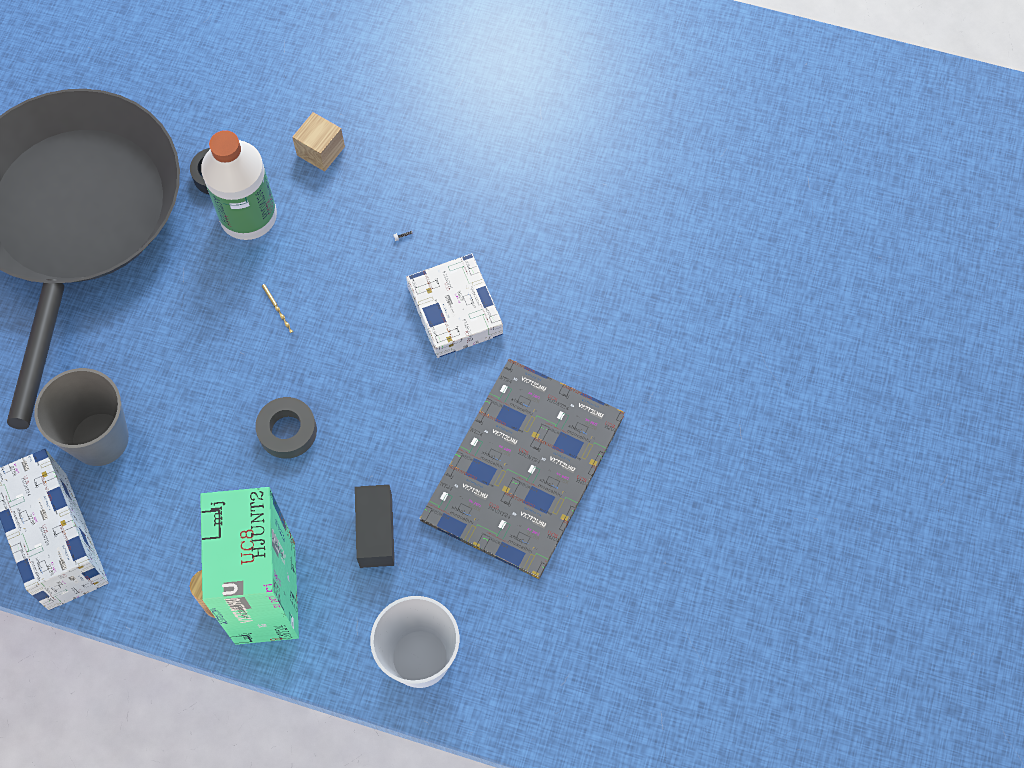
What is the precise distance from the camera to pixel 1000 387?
5.248 feet

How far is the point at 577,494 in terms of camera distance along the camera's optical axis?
5.072ft

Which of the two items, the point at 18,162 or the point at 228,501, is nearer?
the point at 228,501

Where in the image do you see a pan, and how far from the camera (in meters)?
(77, 202), 1.691 meters

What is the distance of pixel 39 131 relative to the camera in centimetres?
171.5

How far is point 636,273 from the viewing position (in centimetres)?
165.5

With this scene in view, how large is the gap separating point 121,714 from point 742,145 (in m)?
1.21

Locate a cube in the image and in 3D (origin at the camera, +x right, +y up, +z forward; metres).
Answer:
[318, 141], at (-0.210, 0.264, 1.678)

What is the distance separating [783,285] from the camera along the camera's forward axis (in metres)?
1.65

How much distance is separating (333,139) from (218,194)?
0.519 ft

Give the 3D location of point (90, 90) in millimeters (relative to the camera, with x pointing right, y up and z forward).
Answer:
(-464, 323, 1699)

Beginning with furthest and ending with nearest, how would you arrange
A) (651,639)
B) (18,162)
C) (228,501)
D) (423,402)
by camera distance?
(18,162) > (423,402) > (651,639) > (228,501)

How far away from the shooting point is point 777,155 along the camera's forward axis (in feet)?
5.61

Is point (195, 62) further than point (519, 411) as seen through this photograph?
Yes

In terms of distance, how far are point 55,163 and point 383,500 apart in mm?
555

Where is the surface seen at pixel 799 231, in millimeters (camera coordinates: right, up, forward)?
(312, 165, 1673)

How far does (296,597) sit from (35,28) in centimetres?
75.9

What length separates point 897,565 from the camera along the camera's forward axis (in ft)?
5.01

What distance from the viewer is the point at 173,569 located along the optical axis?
153.1 cm
